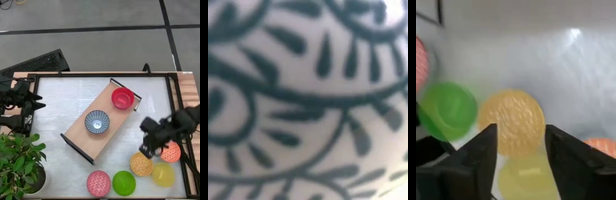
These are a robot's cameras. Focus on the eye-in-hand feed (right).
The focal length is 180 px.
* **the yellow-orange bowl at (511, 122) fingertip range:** 20.6 centimetres
